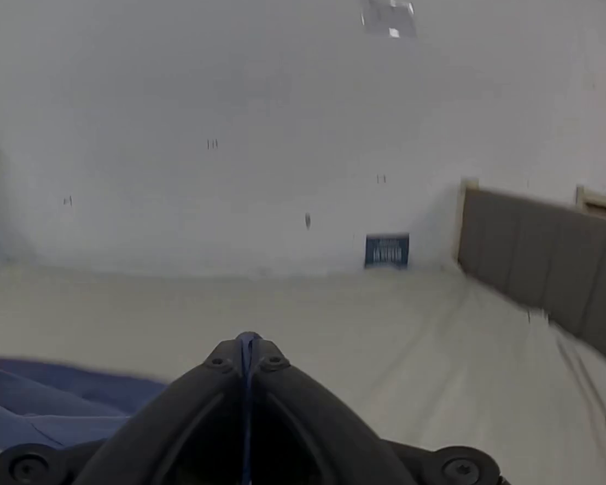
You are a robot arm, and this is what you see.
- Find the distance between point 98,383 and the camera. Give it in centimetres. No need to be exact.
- Maybe 44 cm.
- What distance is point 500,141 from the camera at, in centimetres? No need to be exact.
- 112 cm from the camera.
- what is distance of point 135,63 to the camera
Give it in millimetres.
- Point 135,63 sits about 920 mm away.
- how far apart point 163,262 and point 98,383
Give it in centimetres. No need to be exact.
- Close to 73 cm.
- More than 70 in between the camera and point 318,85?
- nope
